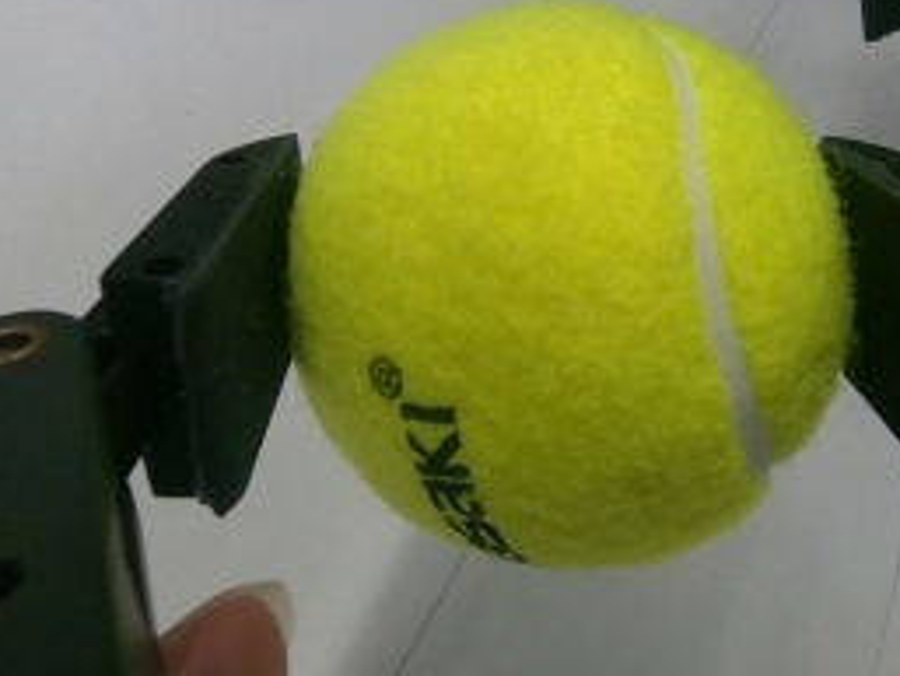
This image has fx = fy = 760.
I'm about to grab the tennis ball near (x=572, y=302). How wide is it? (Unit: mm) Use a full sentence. In reality, the tennis ball near (x=572, y=302) is 65 millimetres wide.
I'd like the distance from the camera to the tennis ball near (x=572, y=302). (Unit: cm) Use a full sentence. In camera coordinates, the tennis ball near (x=572, y=302) has a depth of 7.4 centimetres.
